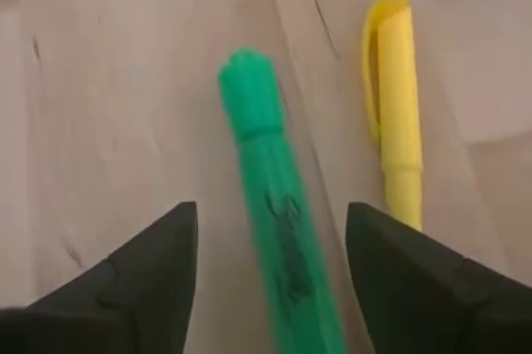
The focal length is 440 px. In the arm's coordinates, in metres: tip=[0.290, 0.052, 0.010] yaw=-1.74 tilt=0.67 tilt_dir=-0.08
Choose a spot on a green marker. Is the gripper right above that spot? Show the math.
Green marker: at (266, 183)
Where the gripper would land: (276, 226)
Offset right in the image ≈ -0.002 m
Offset up in the image ≈ 0.012 m
Image right, in the arm's axes = (cos(yaw), sin(yaw)) = (cos(-1.74), sin(-1.74)) = (-0.168, -0.986)
Image up, in the arm's axes = (-sin(yaw), cos(yaw)) = (0.986, -0.168)
Move = offset right * image right + offset up * image up = -0.002 * (-0.168, -0.986) + 0.012 * (0.986, -0.168) = (0.012, 0.000) m
New position = tip + move = (0.290, 0.052) + (0.012, 0.000) = (0.302, 0.052) m
Distance to move = sqrt(0.012^2 + 0.000^2) = 0.012 m
Lined up (within 0.02 m)? 0.012 < 0.02, so yes
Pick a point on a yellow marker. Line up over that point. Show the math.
Yellow marker: at (397, 104)
Where the gripper would land: (276, 226)
Offset right in the image ≈ 0.039 m
Offset up in the image ≈ 0.038 m
Image right, in the arm's axes = (cos(yaw), sin(yaw)) = (cos(-1.74), sin(-1.74)) = (-0.168, -0.986)
Image up, in the arm's axes = (-sin(yaw), cos(yaw)) = (0.986, -0.168)
Move = offset right * image right + offset up * image up = 0.039 * (-0.168, -0.986) + 0.038 * (0.986, -0.168) = (0.031, -0.045) m
New position = tip + move = (0.290, 0.052) + (0.031, -0.045) = (0.321, 0.007) m
Distance to move = sqrt(0.031^2 + (-0.045)^2) = 0.055 m
Lined up before the move (within 0.02 m)? 0.055 >= 0.02, so no
